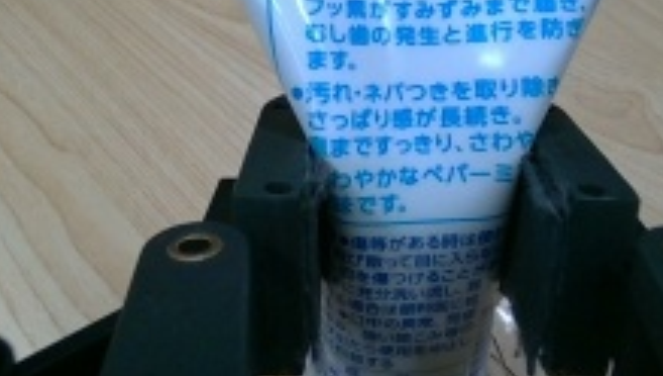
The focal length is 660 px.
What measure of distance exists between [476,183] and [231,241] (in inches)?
1.28

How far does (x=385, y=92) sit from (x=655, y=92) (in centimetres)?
20.6

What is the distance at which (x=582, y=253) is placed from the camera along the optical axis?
7.6cm

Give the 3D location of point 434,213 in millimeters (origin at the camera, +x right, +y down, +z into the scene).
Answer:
(13, 3, 86)

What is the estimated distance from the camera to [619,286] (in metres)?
0.077

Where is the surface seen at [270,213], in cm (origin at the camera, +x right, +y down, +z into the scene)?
(-0.7, 0.3, 7.6)

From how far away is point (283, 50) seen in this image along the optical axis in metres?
0.085

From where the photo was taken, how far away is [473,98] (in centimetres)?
8.3

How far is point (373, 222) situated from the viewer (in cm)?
8.7

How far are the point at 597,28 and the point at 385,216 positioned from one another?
0.721 ft

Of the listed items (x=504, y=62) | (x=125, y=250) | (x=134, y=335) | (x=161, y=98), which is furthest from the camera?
(x=161, y=98)

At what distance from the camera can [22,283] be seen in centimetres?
23.4

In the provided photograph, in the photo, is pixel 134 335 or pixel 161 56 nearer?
pixel 134 335

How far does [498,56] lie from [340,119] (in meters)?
0.022

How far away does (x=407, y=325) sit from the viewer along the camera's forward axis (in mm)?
91

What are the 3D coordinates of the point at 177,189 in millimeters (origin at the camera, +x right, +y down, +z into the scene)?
(-57, 0, 247)

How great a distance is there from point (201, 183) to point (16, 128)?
84mm

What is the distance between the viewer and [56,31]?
29.0 cm

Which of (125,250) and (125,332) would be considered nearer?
(125,332)

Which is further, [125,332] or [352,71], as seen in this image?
[352,71]

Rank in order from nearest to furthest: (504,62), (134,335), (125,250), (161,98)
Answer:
(134,335) → (504,62) → (125,250) → (161,98)

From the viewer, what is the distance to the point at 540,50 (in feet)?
0.271
